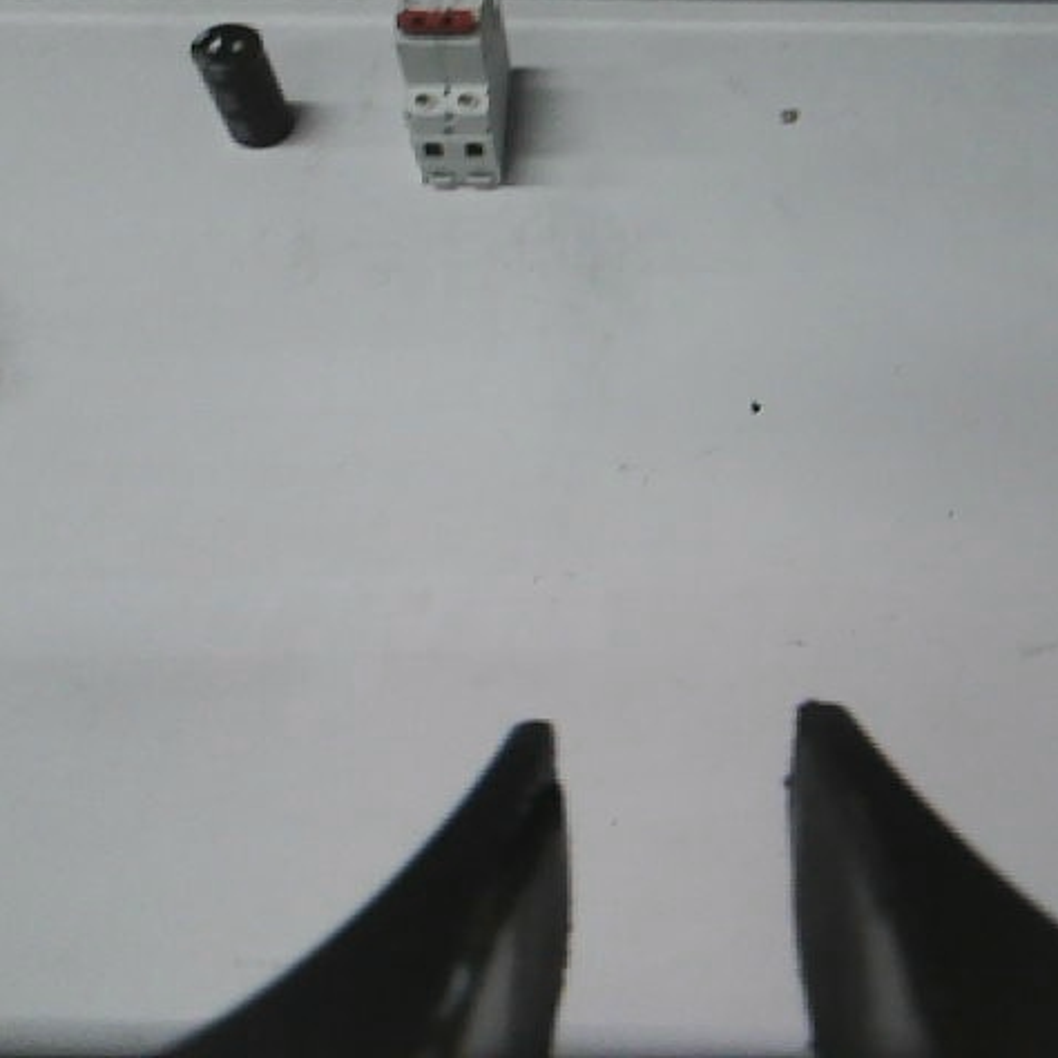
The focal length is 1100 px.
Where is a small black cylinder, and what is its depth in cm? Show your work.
Pixel: (233, 63)
Edges: (215, 99), (271, 71)
Size in pixels = sqrt((271 - 215)^2 + (99 - 71)^2) = 63 px
Physical size: about 2.7 cm
Distance from the camera = focal length * physical size / size in pixels = 1100 * 2.7 / 63 = 47.1 cm
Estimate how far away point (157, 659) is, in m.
0.380
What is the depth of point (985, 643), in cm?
38.2
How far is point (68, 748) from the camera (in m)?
0.365
